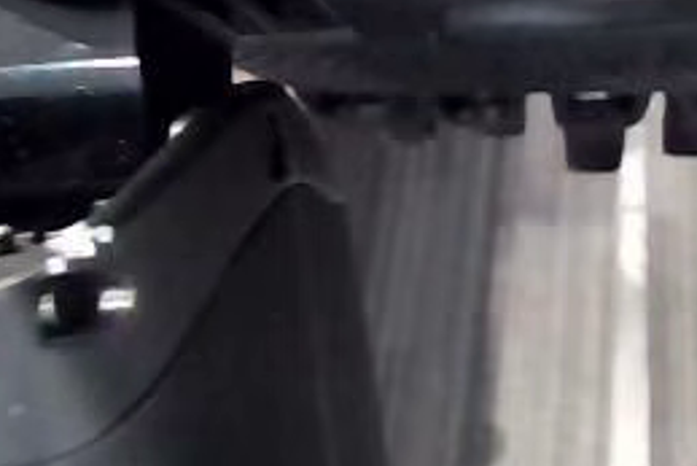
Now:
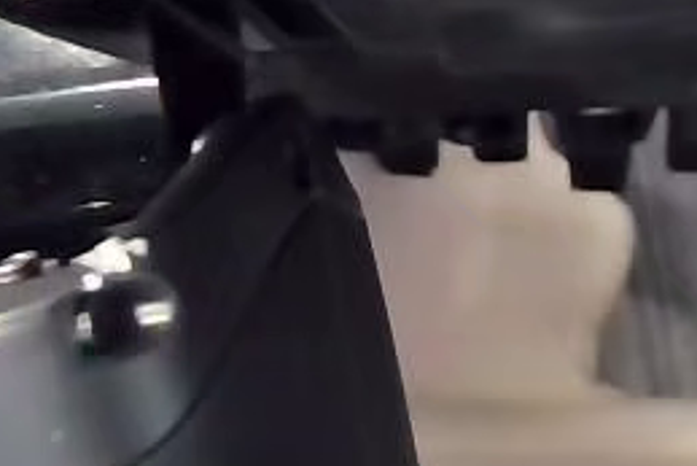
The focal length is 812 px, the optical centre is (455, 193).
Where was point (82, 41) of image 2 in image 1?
moved
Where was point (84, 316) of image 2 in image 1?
moved
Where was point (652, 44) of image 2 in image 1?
on the gripper
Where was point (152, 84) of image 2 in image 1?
moved
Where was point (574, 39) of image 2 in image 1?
on the gripper
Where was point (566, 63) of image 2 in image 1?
on the gripper
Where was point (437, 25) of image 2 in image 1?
on the gripper
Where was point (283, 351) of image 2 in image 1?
on the gripper
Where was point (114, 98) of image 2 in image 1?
moved
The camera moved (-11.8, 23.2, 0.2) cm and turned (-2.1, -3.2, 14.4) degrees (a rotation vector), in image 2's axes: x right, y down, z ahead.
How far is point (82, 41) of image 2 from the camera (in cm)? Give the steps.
Same point in image 1: it moved, so can't triangulate
Estimated depth ≈ 6.2 cm
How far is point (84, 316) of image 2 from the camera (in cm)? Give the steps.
Same point in image 1: it moved, so can't triangulate
Estimated depth ≈ 4.7 cm
